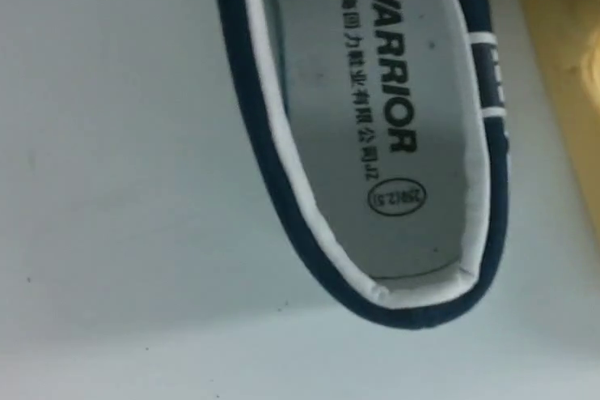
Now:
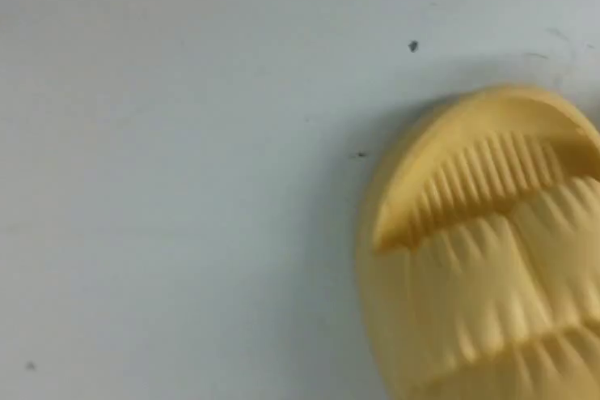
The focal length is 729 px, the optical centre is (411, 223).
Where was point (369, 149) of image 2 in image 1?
out of view
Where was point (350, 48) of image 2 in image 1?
out of view
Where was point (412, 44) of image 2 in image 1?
out of view
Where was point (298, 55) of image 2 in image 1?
out of view
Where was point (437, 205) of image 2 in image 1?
out of view
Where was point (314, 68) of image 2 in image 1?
out of view
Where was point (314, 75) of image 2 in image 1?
out of view
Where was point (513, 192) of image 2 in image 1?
out of view
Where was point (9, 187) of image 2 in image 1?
out of view
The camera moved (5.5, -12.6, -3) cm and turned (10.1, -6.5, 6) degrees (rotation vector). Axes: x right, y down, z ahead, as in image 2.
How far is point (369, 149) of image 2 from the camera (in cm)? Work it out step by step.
Match in image 1: out of view, so can't triangulate
Estimated depth ≈ 28.1 cm
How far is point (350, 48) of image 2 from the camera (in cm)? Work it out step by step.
Match in image 1: out of view, so can't triangulate
Estimated depth ≈ 28.1 cm
